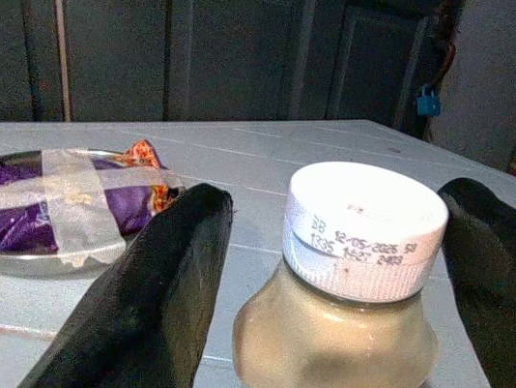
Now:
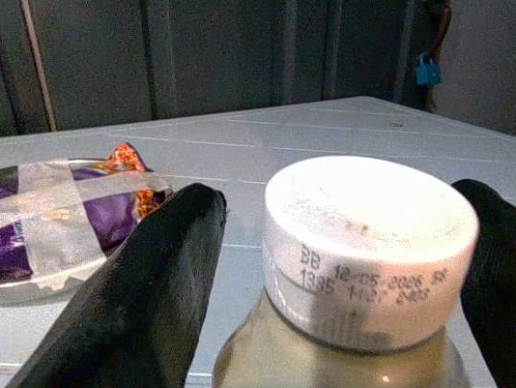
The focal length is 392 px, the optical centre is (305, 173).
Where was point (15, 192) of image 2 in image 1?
[40, 174]
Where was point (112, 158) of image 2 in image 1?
[130, 152]
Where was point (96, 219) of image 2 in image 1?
[115, 206]
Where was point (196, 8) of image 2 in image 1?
[217, 21]
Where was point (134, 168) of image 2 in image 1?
[151, 164]
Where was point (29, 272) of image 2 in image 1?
[55, 247]
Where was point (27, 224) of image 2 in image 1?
[52, 205]
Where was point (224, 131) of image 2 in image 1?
[231, 139]
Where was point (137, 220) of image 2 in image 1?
[152, 212]
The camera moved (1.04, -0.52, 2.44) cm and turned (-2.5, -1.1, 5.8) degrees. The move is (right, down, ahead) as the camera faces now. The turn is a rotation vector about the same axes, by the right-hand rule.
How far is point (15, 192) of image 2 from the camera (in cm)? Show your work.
Match in image 1: (40, 174)
Lens distortion: small
Corrected for the turn = (40, 174) rotated by (2.5, 1.1, -5.8) degrees = (52, 183)
Shift in x = 52 - 15 = 37 px
Pixels from centre = 52 - 305 = -253 px
Depth = (focal length * move right - pixels from centre * move ahead) / shift = (392 * 1.04 - (-253) * 2.44) / 37 = (407.68 - (-617.32)) / 37 = 1025 / 37 = 27.7 cm
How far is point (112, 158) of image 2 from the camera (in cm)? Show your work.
Match in image 1: (130, 152)
Lens distortion: small
Corrected for the turn = (130, 152) rotated by (2.5, 1.1, -5.8) degrees = (136, 152)
Shift in x = 136 - 112 = 24 px
Pixels from centre = 136 - 305 = -169 px
Depth = (focal length * move right - pixels from centre * move ahead) / shift = (392 * 1.04 - (-169) * 2.44) / 24 = (407.68 - (-412.36)) / 24 = 820.04 / 24 = 34.2 cm
